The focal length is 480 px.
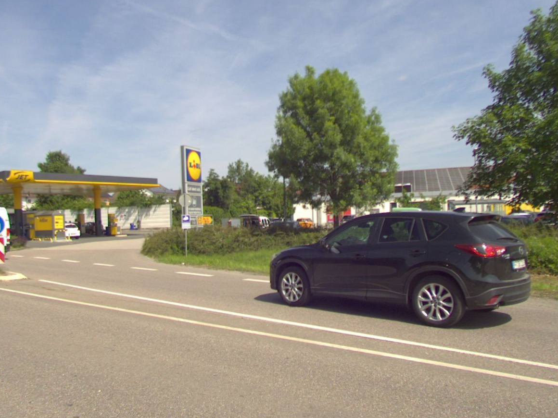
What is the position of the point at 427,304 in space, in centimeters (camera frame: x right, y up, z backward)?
(209, -132, -695)

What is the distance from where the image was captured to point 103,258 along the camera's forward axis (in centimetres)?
2321

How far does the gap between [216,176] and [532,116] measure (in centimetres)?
6281

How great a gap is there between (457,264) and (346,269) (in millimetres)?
1810

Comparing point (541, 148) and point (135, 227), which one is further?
point (135, 227)

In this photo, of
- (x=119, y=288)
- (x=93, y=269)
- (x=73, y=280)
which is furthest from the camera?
(x=93, y=269)

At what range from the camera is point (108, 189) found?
49.1 meters

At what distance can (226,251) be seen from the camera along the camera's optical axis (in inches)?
819

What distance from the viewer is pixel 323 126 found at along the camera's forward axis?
19.8m

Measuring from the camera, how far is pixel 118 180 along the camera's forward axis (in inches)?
1871

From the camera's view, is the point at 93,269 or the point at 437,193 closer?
the point at 93,269

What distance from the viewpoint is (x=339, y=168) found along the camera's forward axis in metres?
19.9

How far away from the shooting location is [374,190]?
2060cm

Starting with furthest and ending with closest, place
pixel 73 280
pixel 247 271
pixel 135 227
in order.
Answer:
pixel 135 227
pixel 247 271
pixel 73 280

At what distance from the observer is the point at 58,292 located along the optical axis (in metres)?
10.8

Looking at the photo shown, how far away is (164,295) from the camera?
10.2 meters

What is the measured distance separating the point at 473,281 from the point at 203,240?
16024 mm

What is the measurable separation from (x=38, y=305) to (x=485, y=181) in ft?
62.2

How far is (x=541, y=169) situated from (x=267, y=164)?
11.0 meters

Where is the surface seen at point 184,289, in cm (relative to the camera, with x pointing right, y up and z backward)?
(-226, -188, -1130)

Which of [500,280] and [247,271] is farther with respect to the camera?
[247,271]

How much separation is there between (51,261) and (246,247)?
936 centimetres

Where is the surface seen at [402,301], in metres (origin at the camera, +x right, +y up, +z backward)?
(1.82, -1.34, -7.24)
